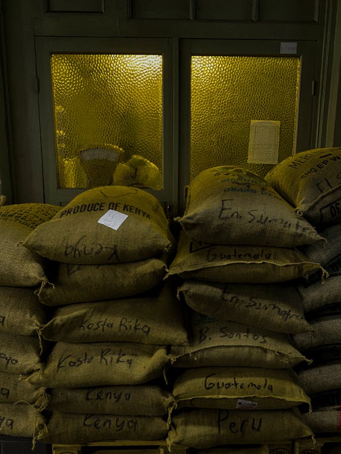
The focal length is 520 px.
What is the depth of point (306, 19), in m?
3.434
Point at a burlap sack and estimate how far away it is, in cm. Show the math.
Position in the image: (238, 263)
Endpoints: (173, 260), (322, 269)
Apparent size = sqrt((322 - 173)^2 + (269 - 260)^2) = 149 px
Physical size: about 61.2 cm
Depth = focal length * physical size / apparent size = 520 * 61.2 / 149 = 213.6 cm
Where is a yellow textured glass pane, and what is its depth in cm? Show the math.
Position in the image: (108, 119)
Endpoints: (100, 54), (115, 183)
Apparent size = sqrt((115 - 100)^2 + (183 - 54)^2) = 130 px
Physical size: about 89.3 cm
Depth = focal length * physical size / apparent size = 520 * 89.3 / 130 = 357.2 cm
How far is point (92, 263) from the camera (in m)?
2.114
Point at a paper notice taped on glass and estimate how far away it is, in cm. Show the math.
Position in the image: (263, 141)
Endpoints: (261, 163), (266, 120)
Apparent size = sqrt((266 - 261)^2 + (163 - 120)^2) = 43 px
Physical size: about 30.6 cm
Depth = focal length * physical size / apparent size = 520 * 30.6 / 43 = 370.0 cm
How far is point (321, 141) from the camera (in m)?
3.544
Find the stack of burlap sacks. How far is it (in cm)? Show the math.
Position in the image: (106, 318)
Endpoints: (105, 440), (112, 186)
Apparent size = sqrt((112 - 105)^2 + (440 - 186)^2) = 254 px
Physical size: about 105.9 cm
Depth = focal length * physical size / apparent size = 520 * 105.9 / 254 = 216.8 cm
